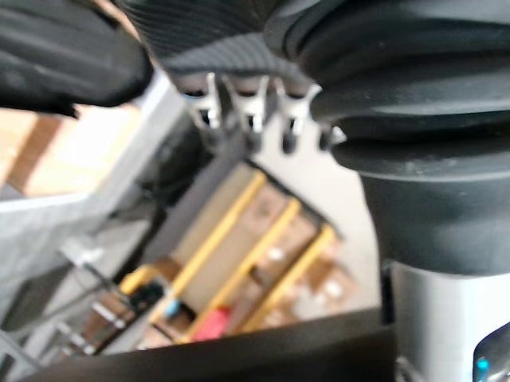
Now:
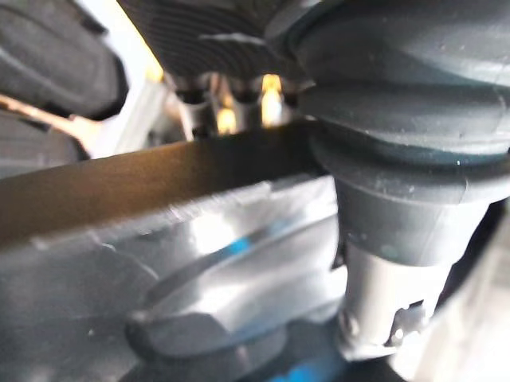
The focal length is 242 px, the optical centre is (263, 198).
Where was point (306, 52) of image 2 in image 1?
on the gripper
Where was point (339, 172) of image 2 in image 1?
on the gripper
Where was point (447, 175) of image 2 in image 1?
on the gripper
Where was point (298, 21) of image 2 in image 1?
on the gripper
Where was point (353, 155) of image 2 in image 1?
on the gripper
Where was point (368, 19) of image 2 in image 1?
on the gripper
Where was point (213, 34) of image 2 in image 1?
on the gripper
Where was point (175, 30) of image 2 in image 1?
on the gripper
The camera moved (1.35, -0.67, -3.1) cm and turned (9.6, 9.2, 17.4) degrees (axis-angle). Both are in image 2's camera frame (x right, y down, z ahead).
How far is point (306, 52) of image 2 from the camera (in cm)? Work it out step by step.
Match in image 1: it moves with the camera, so can't triangulate
Estimated depth ≈ 5.6 cm
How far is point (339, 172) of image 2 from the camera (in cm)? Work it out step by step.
Match in image 1: it moves with the camera, so can't triangulate
Estimated depth ≈ 6.3 cm
